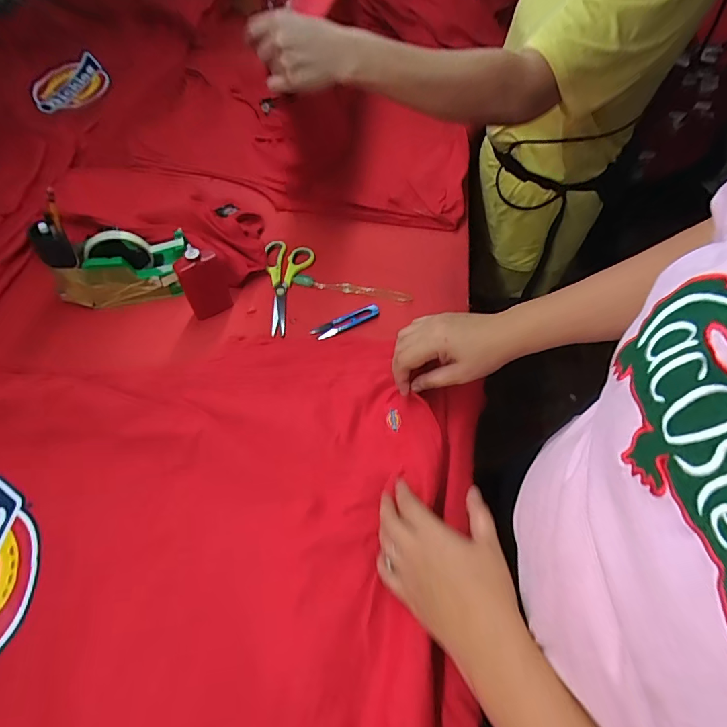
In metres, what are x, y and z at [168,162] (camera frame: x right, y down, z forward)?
(-0.358, -0.370, 0.795)

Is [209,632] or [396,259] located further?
[396,259]

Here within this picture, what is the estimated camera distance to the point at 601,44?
1.682 feet

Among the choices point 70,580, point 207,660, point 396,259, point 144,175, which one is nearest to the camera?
point 207,660

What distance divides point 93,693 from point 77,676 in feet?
0.073

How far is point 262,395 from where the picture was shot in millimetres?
541

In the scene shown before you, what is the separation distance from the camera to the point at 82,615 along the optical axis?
423mm

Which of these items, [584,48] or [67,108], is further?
[67,108]

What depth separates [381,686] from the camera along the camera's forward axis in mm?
379

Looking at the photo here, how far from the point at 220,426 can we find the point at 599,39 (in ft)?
2.098

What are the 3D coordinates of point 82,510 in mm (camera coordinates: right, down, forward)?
(-304, 159, 468)

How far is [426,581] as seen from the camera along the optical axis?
1.213ft

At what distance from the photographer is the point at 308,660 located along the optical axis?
39.6 centimetres

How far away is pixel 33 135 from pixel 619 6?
821 millimetres

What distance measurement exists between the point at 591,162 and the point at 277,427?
704 millimetres

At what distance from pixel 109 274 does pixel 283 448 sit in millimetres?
346

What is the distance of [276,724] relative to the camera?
0.365m

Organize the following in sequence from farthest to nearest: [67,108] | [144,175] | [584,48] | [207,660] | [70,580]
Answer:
1. [67,108]
2. [144,175]
3. [584,48]
4. [70,580]
5. [207,660]

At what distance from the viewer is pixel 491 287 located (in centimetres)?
103.9

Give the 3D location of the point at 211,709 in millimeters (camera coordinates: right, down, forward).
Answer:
(-130, 297, 371)

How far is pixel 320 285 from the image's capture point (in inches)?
26.19

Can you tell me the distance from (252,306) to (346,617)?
422mm

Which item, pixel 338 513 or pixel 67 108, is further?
pixel 67 108
